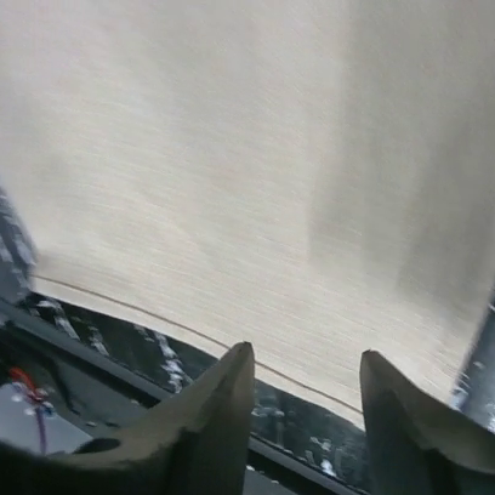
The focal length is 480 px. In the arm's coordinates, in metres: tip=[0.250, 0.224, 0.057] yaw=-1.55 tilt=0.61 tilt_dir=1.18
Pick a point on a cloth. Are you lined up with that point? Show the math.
Cloth: at (288, 176)
Spot straight below the gripper: (363, 291)
Gap right in the picture: about -0.030 m
Gap up in the picture: about 0.040 m
Picture right, in the arm's axes = (cos(yaw), sin(yaw)) = (cos(-1.55), sin(-1.55)) = (0.021, -1.000)
Picture up, in the arm's axes = (-sin(yaw), cos(yaw)) = (1.000, 0.021)
Move = gap right * picture right + gap up * picture up = -0.030 * (0.021, -1.000) + 0.040 * (1.000, 0.021) = (0.039, 0.031) m
New position = tip + move = (0.250, 0.224) + (0.039, 0.031) = (0.289, 0.255) m
Distance to move = sqrt(0.039^2 + 0.031^2) = 0.050 m
Lined up (within 0.02 m)? 0.050 >= 0.02, so no
